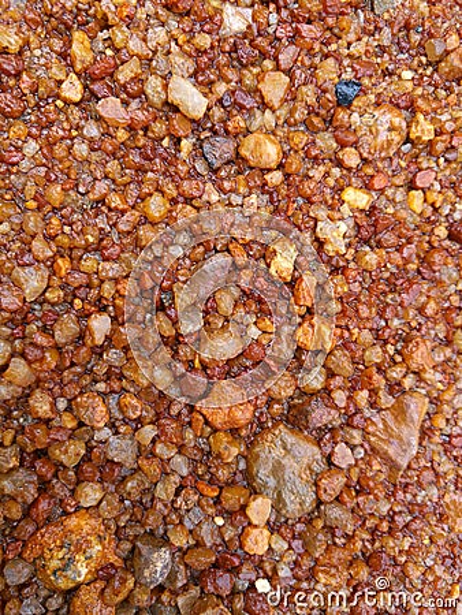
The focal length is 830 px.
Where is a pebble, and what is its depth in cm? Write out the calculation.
Position in the image: (71, 551)
Opposite edges: (29, 562), (112, 536)
Apparent size = √((112 − 29)² + (562 − 536)²) = 87 px
Physical size ≈ 2.0 cm
Depth = focal length × physical size ÷ apparent size = 830 × 2.0 ÷ 87 = 19.1 cm
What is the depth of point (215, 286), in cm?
20.0
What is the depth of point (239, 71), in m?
0.20
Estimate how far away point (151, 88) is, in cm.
19.9
